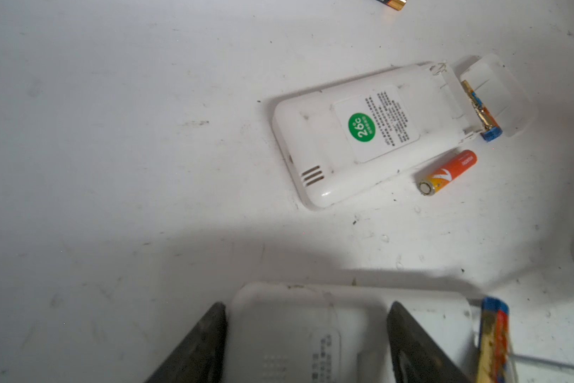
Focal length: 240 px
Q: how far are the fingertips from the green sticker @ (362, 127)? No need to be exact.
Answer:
The green sticker @ (362, 127) is 8 centimeters away.
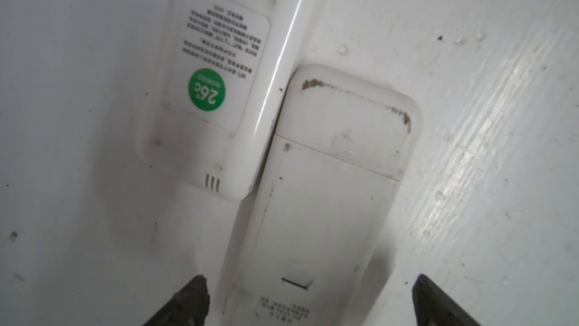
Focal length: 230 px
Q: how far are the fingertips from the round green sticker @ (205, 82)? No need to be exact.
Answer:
The round green sticker @ (205, 82) is 9 centimeters away.
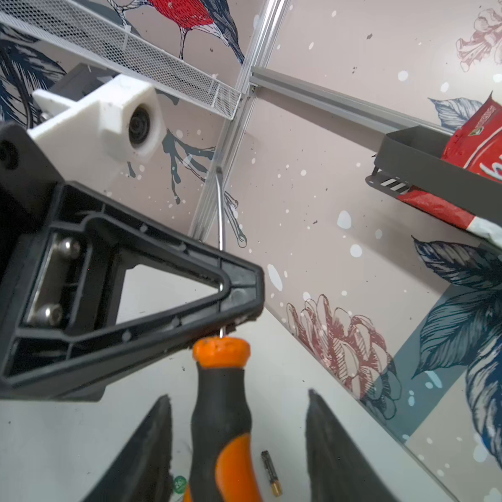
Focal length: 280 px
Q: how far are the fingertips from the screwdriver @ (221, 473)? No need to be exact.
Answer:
The screwdriver @ (221, 473) is 2 centimeters away.
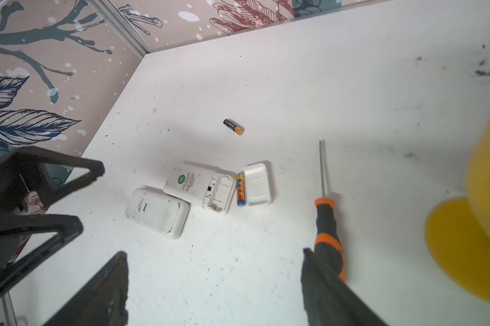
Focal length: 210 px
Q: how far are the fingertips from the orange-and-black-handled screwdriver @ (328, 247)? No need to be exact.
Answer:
The orange-and-black-handled screwdriver @ (328, 247) is 16 centimeters away.
